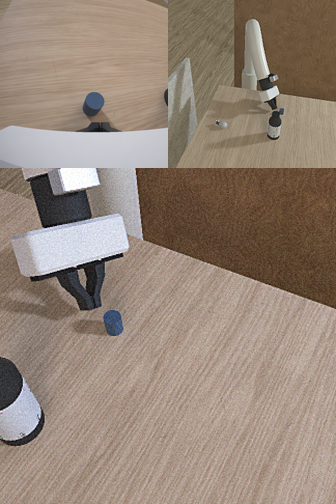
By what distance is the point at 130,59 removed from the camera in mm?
217

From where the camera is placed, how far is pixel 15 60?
0.177 m

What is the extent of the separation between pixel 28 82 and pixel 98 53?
0.118 m

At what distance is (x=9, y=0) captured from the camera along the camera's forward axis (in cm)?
176.3

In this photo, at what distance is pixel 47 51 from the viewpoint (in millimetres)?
195

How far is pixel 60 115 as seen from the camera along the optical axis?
14.7 cm

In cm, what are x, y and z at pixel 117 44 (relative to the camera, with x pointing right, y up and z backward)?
(6.2, 7.7, -23.4)

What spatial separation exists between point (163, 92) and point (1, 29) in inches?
12.81

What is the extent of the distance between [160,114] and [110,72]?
3.93 inches

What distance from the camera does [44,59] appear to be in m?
0.186

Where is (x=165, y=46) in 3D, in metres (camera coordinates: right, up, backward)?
(0.202, 0.096, -0.273)

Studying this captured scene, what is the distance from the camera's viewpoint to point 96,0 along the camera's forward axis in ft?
1.111

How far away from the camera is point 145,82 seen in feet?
0.638

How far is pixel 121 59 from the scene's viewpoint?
213 mm

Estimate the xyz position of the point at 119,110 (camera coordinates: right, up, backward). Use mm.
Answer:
(45, -34, -162)
